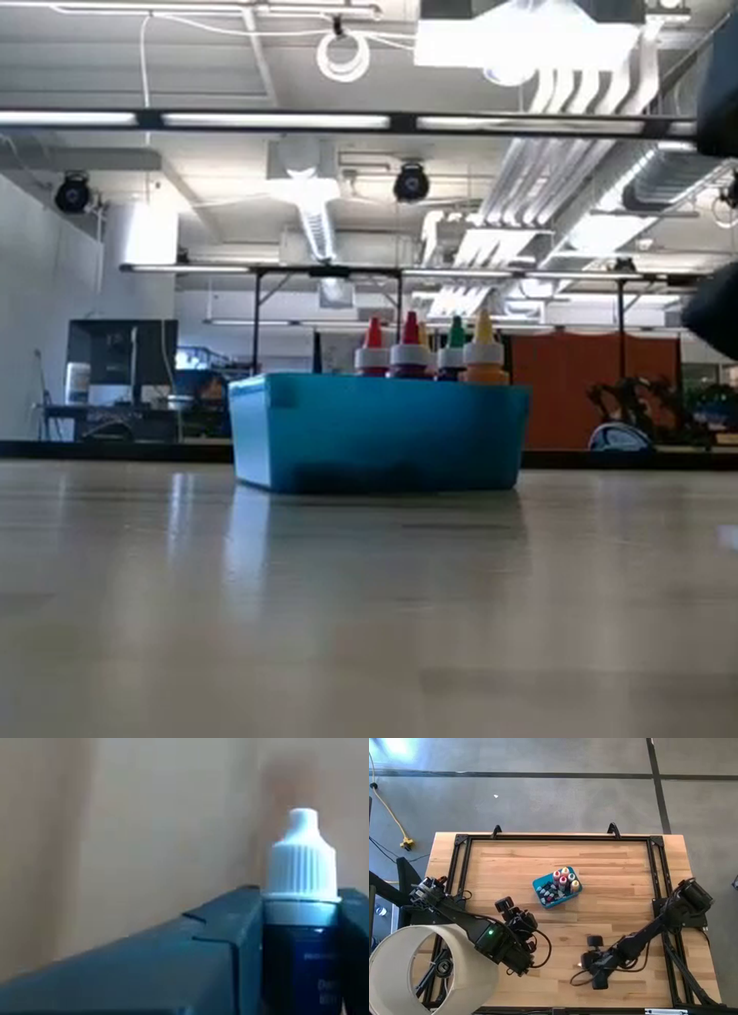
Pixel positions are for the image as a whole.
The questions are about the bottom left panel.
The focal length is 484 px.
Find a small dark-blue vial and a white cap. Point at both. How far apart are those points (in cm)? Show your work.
Small dark-blue vial: at (302, 981), depth ≈ 8.9 cm
White cap: at (302, 860), depth ≈ 9.4 cm
Offset in the image plane ≈ 2.2 cm
Depth offset = 9.4 − 8.9 = 0.5 cm
Total distance = √(offset in the image plane² + depth offset²) = √(2.2² + 0.5²) = 2.3 cm
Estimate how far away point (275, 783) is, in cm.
11.6
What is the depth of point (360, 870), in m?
0.111
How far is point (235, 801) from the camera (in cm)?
11.6
